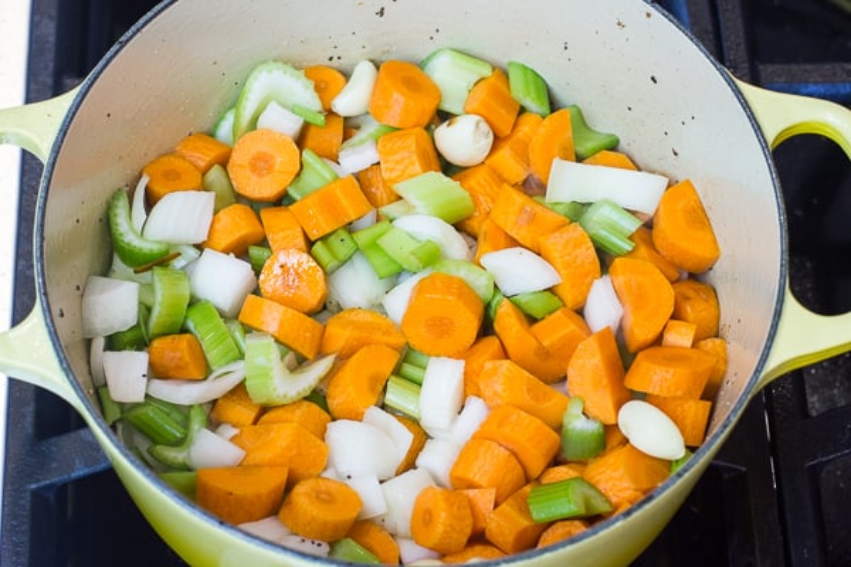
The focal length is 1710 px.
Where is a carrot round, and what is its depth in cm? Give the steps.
Pixel: (641, 299)
Opposite edges: (633, 258), (648, 345)
Size in pixels = √((648 − 633)² + (345 − 258)²) = 88 px
Real size ≈ 3.2 cm
Distance = focal length × real size ÷ size in pixels = 1710 × 3.2 ÷ 88 = 62.2 cm
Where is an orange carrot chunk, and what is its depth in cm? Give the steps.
Pixel: (263, 165)
Opposite edges: (243, 196), (284, 135)
Size in pixels = √((284 − 243)² + (196 − 135)²) = 73 px
Real size ≈ 2.8 cm
Distance = focal length × real size ÷ size in pixels = 1710 × 2.8 ÷ 73 = 65.6 cm
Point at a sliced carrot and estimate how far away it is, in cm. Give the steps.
Pixel: (599, 376)
Opposite edges: (594, 333), (603, 423)
Size in pixels = √((603 − 594)² + (423 − 333)²) = 90 px
Real size ≈ 3.1 cm
Distance = focal length × real size ÷ size in pixels = 1710 × 3.1 ÷ 90 = 58.9 cm
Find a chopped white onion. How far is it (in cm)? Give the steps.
Pixel: (604, 186)
Opposite edges: (549, 179), (664, 192)
Size in pixels = √((664 − 549)² + (192 − 179)²) = 116 px
Real size ≈ 4.3 cm
Distance = focal length × real size ÷ size in pixels = 1710 × 4.3 ÷ 116 = 63.4 cm
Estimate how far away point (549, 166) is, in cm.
65.2
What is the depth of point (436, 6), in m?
0.653
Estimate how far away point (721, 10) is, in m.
0.696
